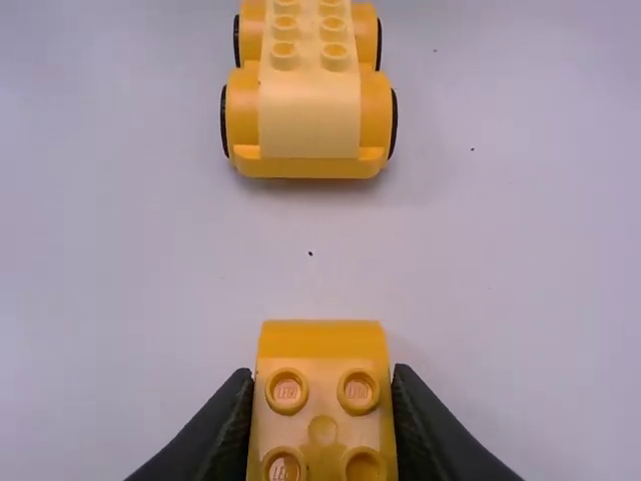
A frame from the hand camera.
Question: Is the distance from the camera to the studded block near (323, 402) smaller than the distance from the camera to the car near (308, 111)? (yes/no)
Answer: Yes

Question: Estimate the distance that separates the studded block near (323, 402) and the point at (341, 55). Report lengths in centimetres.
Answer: Roughly 10.3cm in a straight line.

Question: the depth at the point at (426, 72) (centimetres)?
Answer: Looks like 18.8cm.

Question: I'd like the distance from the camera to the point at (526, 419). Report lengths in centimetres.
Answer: Roughly 10.6cm from the viewpoint.

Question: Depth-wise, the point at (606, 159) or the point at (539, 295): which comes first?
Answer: Should be the point at (539, 295).

